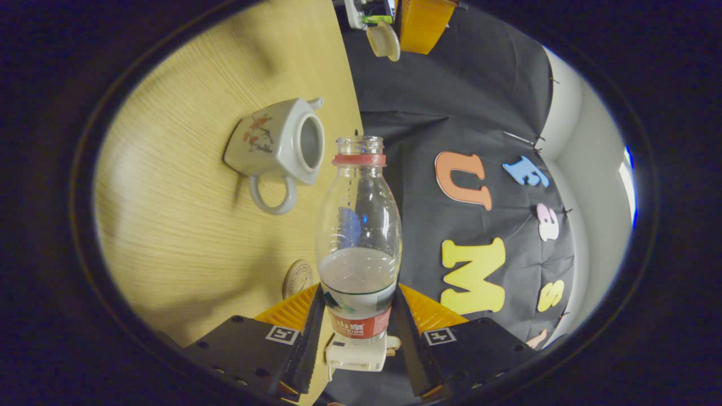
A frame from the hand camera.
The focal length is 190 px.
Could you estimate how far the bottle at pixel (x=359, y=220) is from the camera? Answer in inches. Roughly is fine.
approx. 4 inches

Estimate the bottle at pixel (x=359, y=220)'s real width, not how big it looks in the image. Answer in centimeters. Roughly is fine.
approx. 5 centimeters

